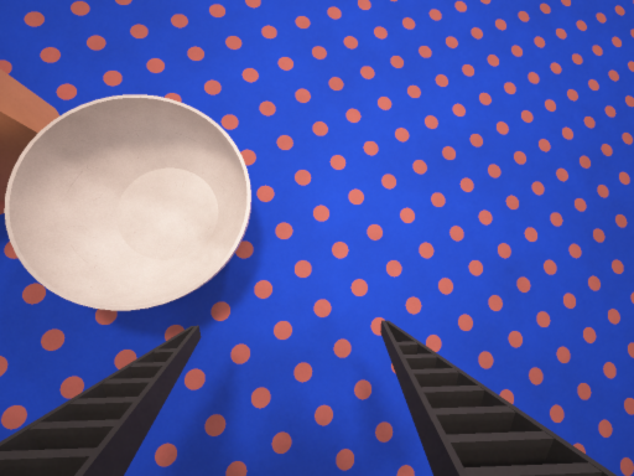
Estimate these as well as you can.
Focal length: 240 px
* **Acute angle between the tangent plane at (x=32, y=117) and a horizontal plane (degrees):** 90 degrees
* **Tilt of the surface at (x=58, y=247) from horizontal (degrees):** 61 degrees
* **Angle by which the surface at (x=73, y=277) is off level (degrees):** 68 degrees
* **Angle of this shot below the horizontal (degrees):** 78 degrees
